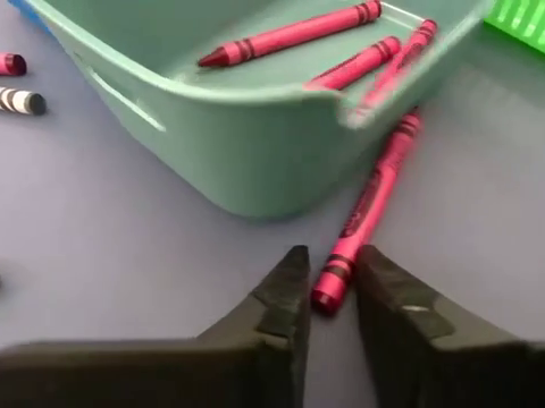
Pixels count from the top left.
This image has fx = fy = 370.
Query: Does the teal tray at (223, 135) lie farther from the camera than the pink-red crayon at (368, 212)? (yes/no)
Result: no
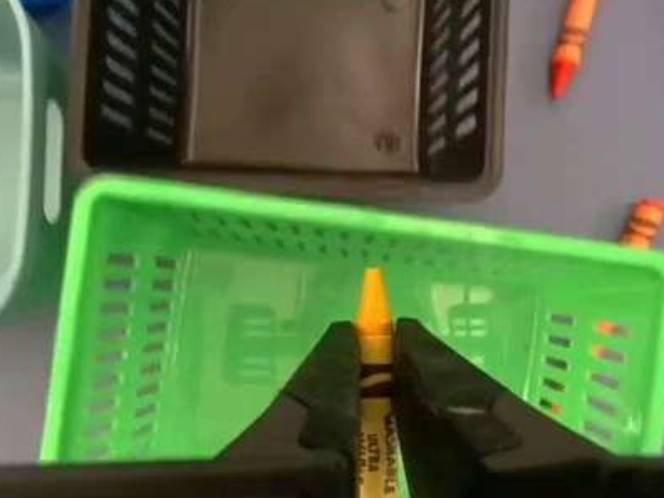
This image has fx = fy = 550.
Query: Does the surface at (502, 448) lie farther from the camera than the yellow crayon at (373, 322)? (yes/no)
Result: no
